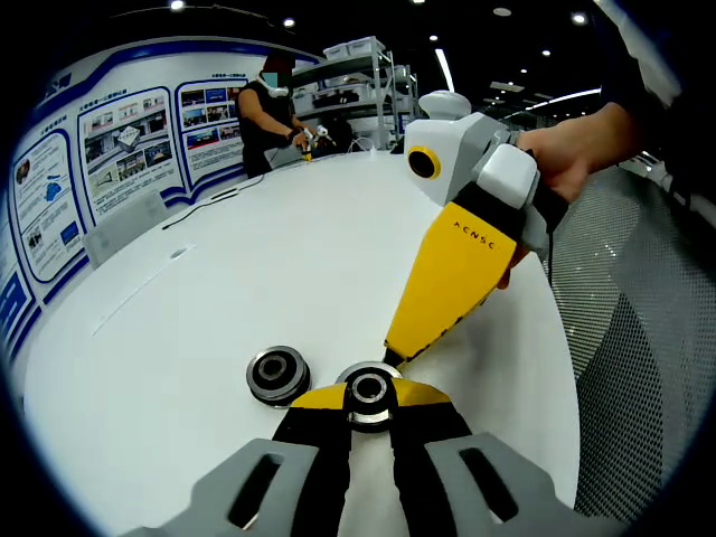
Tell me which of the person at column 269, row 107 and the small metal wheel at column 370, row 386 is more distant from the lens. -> The person
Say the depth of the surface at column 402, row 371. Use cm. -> 14.8cm
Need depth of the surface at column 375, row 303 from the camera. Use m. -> 0.209m
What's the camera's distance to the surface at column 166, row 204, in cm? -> 144.9cm
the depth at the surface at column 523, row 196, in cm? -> 7.3cm
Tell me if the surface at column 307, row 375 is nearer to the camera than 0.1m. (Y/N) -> N
